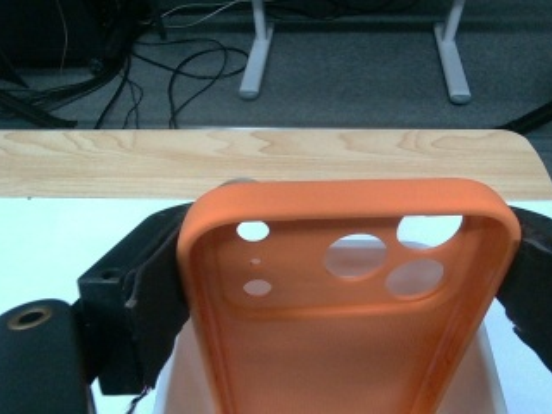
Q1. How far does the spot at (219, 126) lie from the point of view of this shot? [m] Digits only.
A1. 1.29

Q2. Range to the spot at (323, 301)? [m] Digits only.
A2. 0.09

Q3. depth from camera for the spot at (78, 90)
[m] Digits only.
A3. 1.44

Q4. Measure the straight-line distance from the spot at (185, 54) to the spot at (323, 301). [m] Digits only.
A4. 1.67

